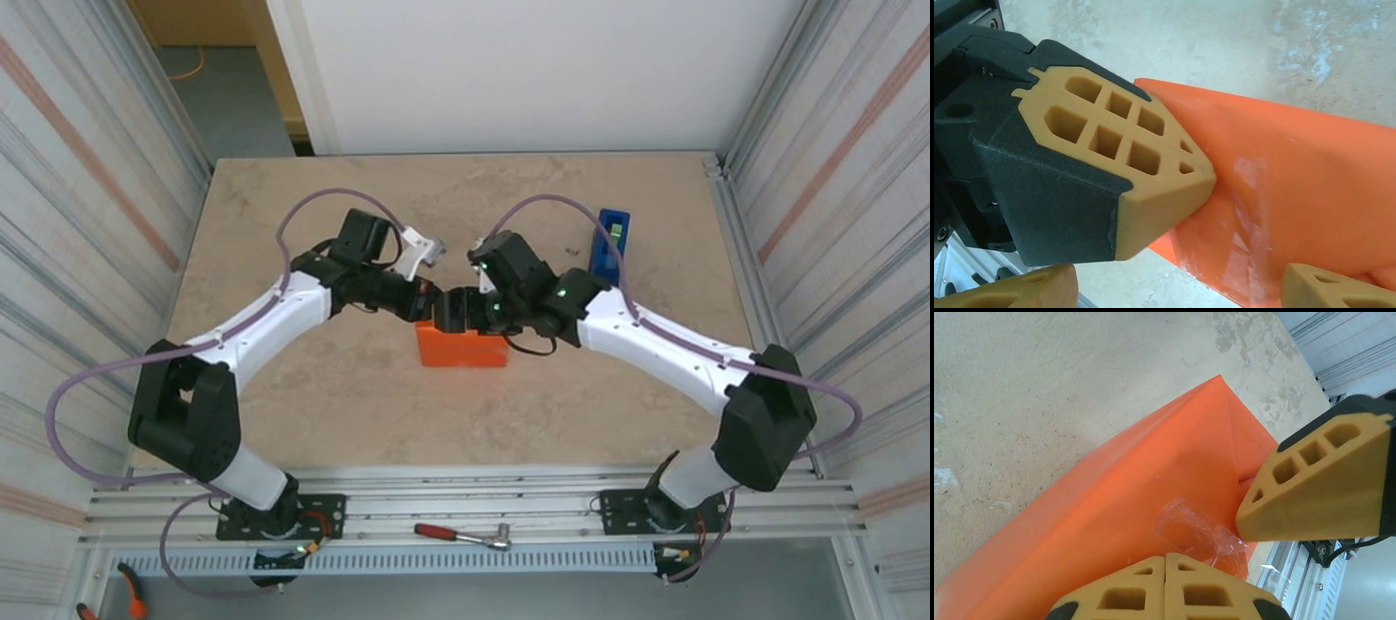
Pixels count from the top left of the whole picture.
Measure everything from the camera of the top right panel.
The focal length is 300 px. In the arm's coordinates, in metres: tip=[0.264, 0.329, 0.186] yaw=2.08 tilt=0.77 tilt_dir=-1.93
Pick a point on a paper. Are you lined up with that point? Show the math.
Paper: pixel (1318, 186)
Spot straight below the gripper: (1210, 265)
Gap right in the image: about 0.039 m
Gap up in the image: about 0.029 m
Image right, in the arm's axes = (cos(yaw), sin(yaw)) = (cos(2.08), sin(2.08)) = (-0.487, 0.873)
Image up, in the arm's axes = (-sin(yaw), cos(yaw)) = (-0.873, -0.487)
Move = gap right * image right + gap up * image up = 0.039 * (-0.487, 0.873) + 0.029 * (-0.873, -0.487) = (-0.044, 0.020) m
Goal = tip + move = (0.264, 0.329) + (-0.044, 0.020) = (0.220, 0.349) m
Length of the move = sqrt((-0.044)^2 + 0.020^2) = 0.048 m
Lined up (within 0.02 m)? 0.048 >= 0.02, so no
